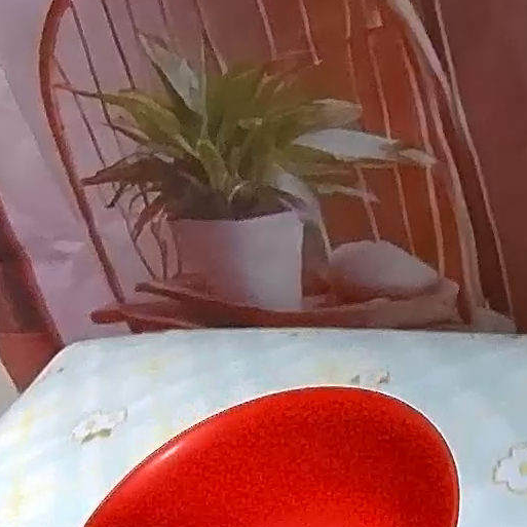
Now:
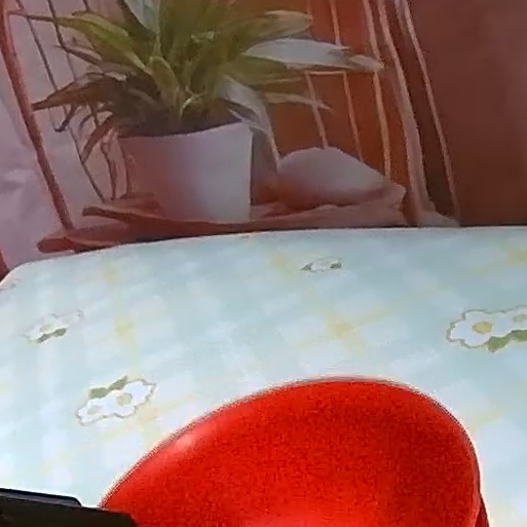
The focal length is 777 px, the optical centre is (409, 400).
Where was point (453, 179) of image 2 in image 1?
[508, 278]
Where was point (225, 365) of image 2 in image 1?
hidden
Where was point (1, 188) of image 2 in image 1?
[52, 257]
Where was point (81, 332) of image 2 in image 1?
[125, 433]
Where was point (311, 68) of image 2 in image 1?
[361, 160]
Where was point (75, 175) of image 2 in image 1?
[126, 251]
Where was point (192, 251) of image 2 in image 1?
[240, 347]
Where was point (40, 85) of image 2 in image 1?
[89, 161]
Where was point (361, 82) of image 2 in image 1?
[412, 176]
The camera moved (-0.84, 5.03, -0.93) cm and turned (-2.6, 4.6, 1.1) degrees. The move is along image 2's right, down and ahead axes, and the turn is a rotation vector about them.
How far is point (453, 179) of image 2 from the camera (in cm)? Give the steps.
Same point in image 1: (508, 278)
Lens distortion: too large to triangulate
Estimated depth ≈ 55.5 cm
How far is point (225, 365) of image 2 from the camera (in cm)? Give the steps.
Same point in image 1: hidden, so can't triangulate
Estimated depth ≈ 40.5 cm
